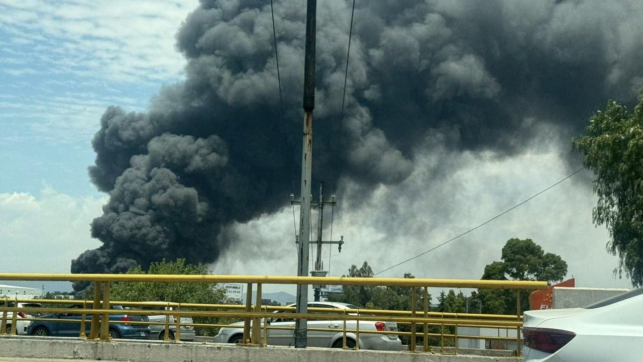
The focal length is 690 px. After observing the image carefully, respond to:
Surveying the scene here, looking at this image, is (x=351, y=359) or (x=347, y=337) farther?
(x=347, y=337)

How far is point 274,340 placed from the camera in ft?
46.1

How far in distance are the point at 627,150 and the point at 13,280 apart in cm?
2222

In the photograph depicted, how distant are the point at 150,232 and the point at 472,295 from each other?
103ft

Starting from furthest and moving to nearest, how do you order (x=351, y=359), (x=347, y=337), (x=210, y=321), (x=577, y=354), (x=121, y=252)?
(x=121, y=252) → (x=210, y=321) → (x=347, y=337) → (x=351, y=359) → (x=577, y=354)

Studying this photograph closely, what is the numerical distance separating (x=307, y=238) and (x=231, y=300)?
6701cm

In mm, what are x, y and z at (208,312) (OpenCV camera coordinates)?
(-1281, 1497, 7793)

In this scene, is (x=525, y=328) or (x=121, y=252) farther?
(x=121, y=252)

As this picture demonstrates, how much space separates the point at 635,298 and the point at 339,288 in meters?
54.6

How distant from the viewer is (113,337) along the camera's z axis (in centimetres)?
1733

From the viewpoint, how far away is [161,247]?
6331cm

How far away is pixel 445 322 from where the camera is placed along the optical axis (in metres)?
7.99

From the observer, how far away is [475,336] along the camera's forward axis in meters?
9.15

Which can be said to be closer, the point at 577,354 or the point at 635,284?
the point at 577,354

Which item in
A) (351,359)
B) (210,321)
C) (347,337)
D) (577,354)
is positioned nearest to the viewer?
(577,354)

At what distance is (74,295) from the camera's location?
192 feet

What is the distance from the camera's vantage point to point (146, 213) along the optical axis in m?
61.4

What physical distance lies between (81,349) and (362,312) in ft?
20.5

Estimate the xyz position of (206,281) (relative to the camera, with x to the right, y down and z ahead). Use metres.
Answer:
(-1.36, 1.18, 8.11)

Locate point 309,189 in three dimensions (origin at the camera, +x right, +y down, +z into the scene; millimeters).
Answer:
(-192, 135, 11188)

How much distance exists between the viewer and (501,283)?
7828 mm

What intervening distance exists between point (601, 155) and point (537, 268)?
178 ft

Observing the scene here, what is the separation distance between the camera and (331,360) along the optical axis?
7.96 meters
